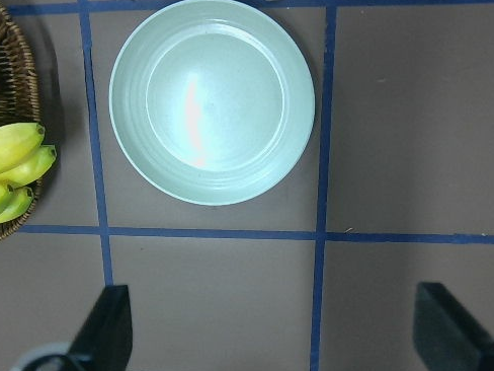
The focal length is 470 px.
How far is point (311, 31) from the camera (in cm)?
44.8
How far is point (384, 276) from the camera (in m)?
0.51
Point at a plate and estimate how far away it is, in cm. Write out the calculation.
Location: (213, 97)
Endpoints: (109, 101), (314, 101)
Size in the image = 314 - 109 = 205 px
Physical size ≈ 19.8 cm
Depth = focal length · physical size / size in the image = 470 · 19.8 / 205 = 45.4 cm
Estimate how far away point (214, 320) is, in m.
0.55
